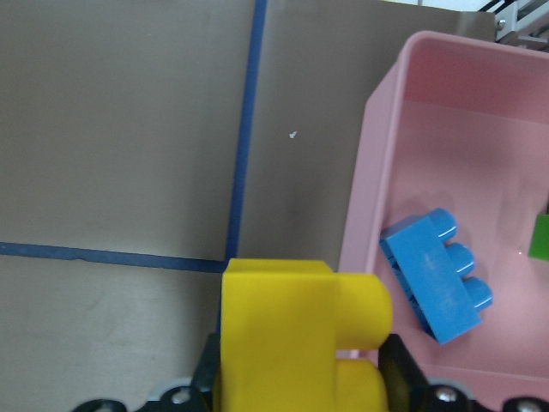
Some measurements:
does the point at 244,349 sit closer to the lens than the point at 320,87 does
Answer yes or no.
Yes.
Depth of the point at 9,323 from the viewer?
32.3 cm.
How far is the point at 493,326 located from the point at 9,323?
40.8 cm.
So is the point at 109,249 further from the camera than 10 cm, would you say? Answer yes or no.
Yes.
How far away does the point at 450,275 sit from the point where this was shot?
31.0 cm.
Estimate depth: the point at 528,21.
30.5 cm.
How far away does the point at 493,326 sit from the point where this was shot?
34.7 cm.
